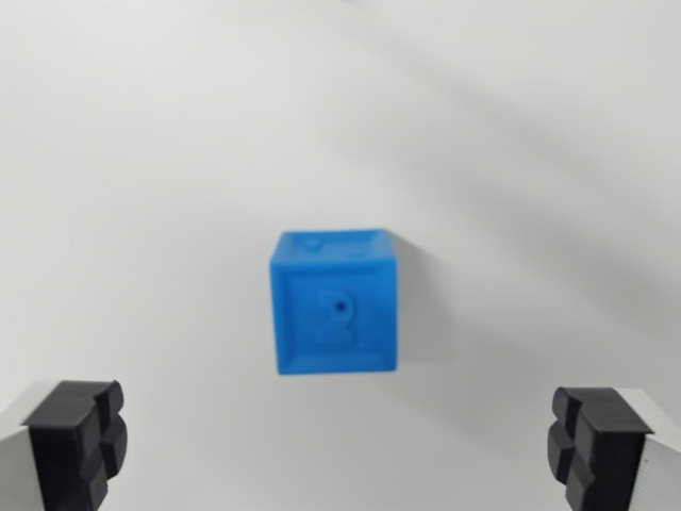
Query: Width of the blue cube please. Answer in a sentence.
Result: I'd say 5.2 cm.
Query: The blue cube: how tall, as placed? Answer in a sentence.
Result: I'd say 5.5 cm.
